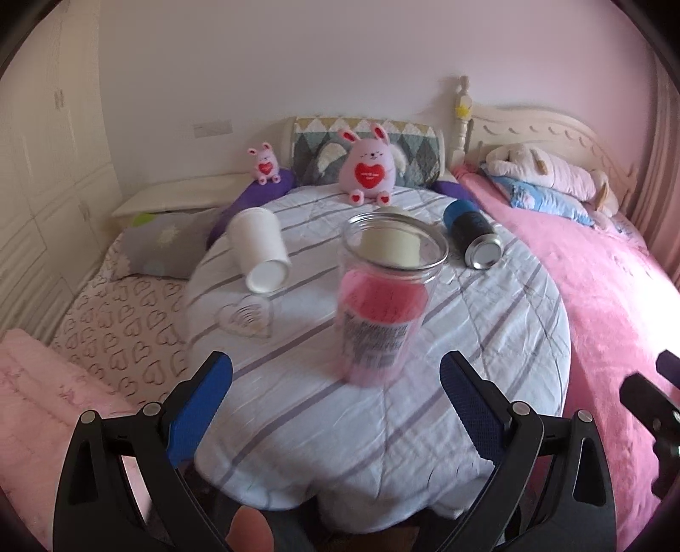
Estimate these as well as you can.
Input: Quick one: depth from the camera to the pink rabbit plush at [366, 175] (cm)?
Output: 46.7 cm
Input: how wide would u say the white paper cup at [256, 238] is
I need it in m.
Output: 0.058 m
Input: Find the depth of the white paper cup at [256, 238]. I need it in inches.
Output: 11.4 in
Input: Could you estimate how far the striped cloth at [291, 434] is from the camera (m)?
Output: 0.184 m
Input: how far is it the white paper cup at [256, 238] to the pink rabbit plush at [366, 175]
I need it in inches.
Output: 10.9 in
